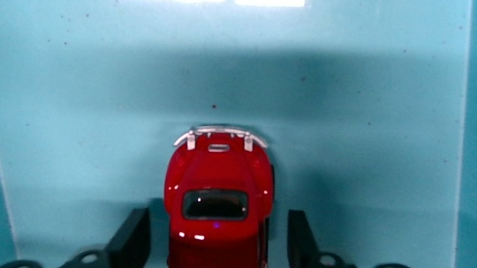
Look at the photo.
Does the blue box at pixel (356, 65) lie left or right of the jaws? right
Straight-line distance, gripper fingertips to the red beetle toy at pixel (218, 229) (mm)? Digits only. 42
Say whether I should move up or down, in my camera's view, to point at the blue box at pixel (356, 65). up
